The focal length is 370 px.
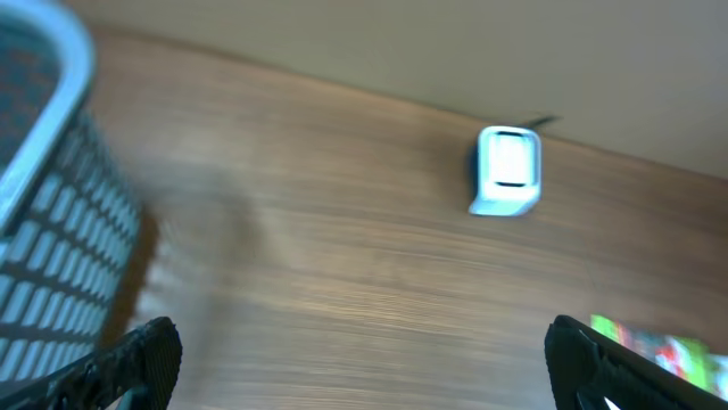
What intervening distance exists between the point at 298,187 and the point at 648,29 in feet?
1.69

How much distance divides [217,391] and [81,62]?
364 mm

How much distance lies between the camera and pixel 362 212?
555 mm

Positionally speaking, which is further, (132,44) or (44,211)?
(132,44)

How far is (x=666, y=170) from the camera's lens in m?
0.71

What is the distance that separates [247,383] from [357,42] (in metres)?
0.49

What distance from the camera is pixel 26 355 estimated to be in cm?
27.0

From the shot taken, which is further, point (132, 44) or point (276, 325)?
point (132, 44)

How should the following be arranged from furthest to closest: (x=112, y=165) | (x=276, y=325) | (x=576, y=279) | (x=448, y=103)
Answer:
(x=448, y=103), (x=576, y=279), (x=276, y=325), (x=112, y=165)

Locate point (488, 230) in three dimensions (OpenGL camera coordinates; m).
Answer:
(0.195, -0.039, -0.585)

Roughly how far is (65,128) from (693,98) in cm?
78.9

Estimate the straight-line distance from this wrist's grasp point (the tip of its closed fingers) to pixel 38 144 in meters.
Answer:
0.25

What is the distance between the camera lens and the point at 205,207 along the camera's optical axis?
512 millimetres

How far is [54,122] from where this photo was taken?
0.23 metres

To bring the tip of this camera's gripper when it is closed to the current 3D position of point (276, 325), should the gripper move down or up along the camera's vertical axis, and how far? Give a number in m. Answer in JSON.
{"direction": "down", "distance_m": 0.118}

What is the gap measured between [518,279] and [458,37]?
1.208 feet

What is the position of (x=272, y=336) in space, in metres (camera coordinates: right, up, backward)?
(-0.117, -0.164, -0.464)

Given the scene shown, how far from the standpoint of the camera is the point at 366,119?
62.4 centimetres

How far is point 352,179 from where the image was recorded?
1.883 feet

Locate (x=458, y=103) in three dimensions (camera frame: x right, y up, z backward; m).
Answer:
(0.164, 0.181, -0.649)

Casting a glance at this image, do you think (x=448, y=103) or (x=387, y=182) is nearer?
(x=387, y=182)

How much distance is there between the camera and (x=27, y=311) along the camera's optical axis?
0.26 m

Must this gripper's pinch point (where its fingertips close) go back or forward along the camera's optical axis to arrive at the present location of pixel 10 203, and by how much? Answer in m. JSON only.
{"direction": "forward", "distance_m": 0.112}

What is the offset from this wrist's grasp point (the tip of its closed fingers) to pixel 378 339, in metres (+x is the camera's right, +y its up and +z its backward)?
(0.018, -0.143, -0.392)

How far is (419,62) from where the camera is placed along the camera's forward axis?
0.57 m

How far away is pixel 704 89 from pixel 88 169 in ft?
2.60

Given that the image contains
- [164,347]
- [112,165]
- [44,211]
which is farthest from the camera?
[112,165]
